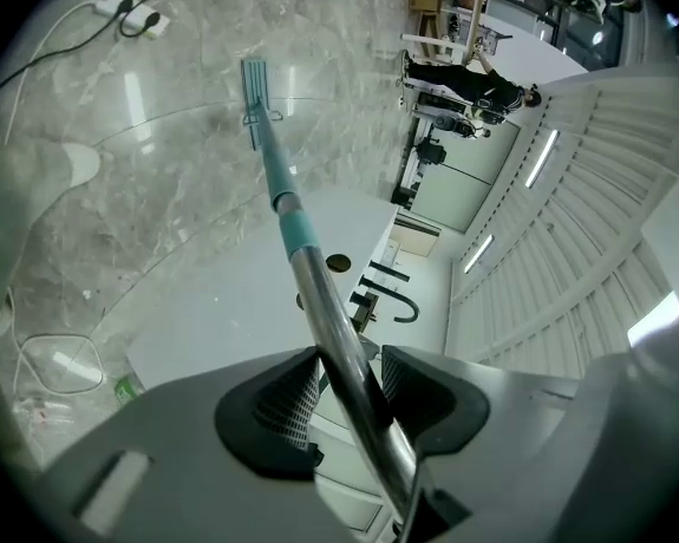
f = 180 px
Report the depth value at pixel (x=515, y=256). Use m. Just the number.
2.51
Taking depth into account, what's the distance between pixel (x=393, y=209) and pixel (x=217, y=143) (m)? Just the number.
0.98
How far away from the viewer does pixel (x=500, y=357) sit (m)? Just the number.
2.00
